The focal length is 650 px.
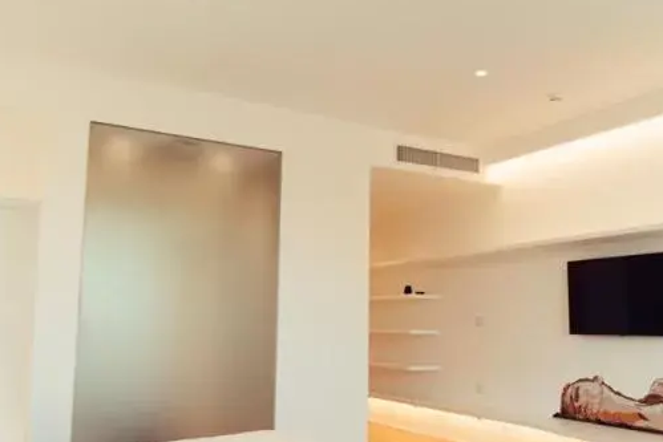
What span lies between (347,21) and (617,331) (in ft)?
10.1

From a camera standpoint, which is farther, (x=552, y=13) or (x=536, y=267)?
(x=536, y=267)

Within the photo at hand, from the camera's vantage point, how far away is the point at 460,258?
6749 mm

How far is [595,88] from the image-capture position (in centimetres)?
451

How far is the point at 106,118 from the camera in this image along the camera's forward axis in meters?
4.83

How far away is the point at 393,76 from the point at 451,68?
0.41m

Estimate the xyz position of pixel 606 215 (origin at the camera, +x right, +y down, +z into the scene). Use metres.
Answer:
(2.31, -0.05, 5.13)

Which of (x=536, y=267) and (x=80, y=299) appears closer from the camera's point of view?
(x=80, y=299)

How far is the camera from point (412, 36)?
3917 mm

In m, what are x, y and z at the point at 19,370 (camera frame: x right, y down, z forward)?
(-1.91, 0.97, 4.71)

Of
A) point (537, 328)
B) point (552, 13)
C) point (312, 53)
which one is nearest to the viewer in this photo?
point (552, 13)

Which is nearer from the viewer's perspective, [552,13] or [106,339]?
[552,13]

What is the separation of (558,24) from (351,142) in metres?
2.35

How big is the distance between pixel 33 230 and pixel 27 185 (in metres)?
0.29

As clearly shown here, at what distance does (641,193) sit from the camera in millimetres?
4816

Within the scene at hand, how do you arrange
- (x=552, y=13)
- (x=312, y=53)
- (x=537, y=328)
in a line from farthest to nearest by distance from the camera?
1. (x=537, y=328)
2. (x=312, y=53)
3. (x=552, y=13)

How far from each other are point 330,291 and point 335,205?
71 cm

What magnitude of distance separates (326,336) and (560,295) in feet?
6.78

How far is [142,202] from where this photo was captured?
4.83 metres

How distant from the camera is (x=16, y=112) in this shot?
474 centimetres

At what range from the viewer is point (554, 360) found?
5492 mm

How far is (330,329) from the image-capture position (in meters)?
5.31

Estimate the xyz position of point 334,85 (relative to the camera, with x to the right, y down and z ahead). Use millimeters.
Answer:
(70, -966, 4811)
